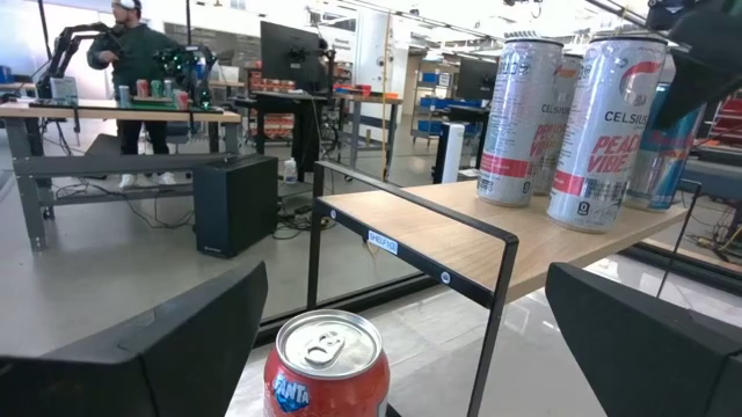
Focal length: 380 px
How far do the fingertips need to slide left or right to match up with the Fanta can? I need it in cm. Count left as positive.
3.5

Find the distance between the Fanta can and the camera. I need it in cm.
17.7

